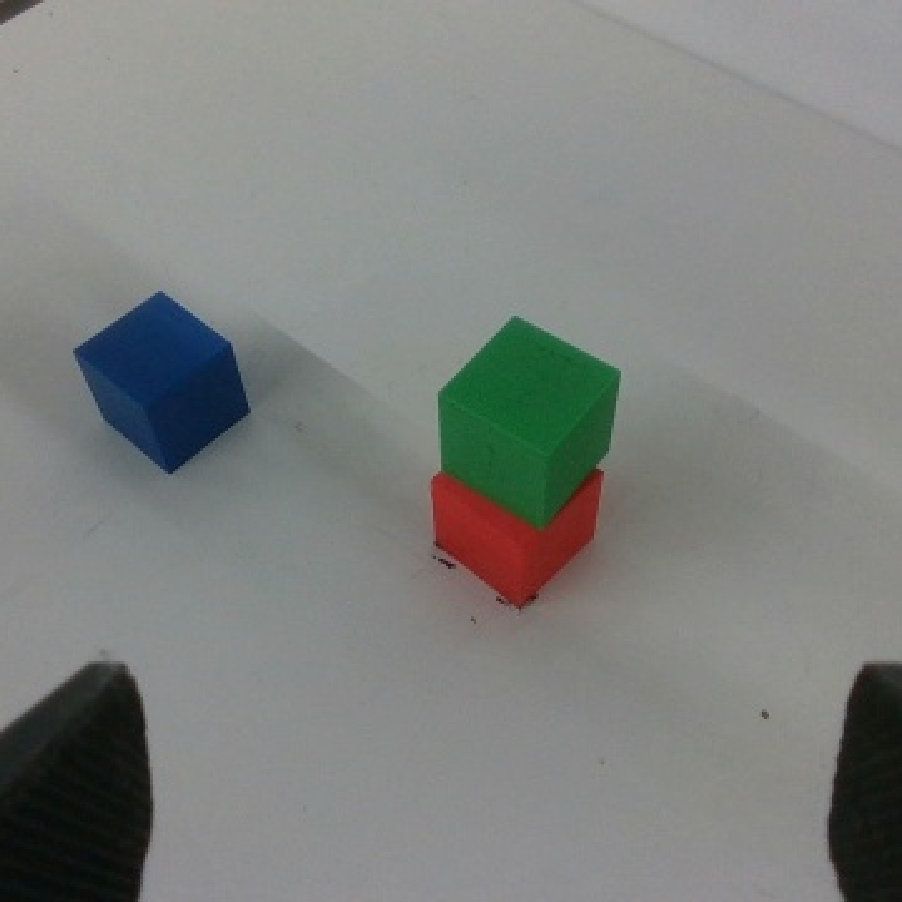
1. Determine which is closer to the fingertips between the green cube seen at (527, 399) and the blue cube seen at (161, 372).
the green cube
